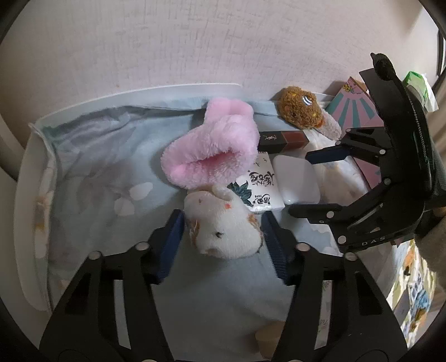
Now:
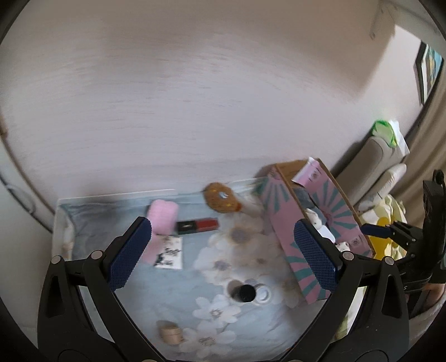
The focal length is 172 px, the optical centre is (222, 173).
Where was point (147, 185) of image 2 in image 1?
[203, 71]
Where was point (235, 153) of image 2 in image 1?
[321, 49]
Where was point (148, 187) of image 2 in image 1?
[203, 77]
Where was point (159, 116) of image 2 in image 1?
out of view
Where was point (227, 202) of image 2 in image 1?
[313, 110]
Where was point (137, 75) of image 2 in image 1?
out of view
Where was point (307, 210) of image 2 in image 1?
hidden
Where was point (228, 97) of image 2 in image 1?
out of view
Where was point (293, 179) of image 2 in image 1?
hidden
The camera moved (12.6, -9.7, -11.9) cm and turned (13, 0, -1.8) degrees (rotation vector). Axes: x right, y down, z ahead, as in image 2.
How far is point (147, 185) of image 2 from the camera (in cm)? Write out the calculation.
Same point in image 1: (203, 71)
Lens distortion: too large to triangulate
Estimated depth ≈ 31.1 cm
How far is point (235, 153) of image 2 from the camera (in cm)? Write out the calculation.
Same point in image 1: (321, 49)
Lens distortion: too large to triangulate
Estimated depth ≈ 32.8 cm
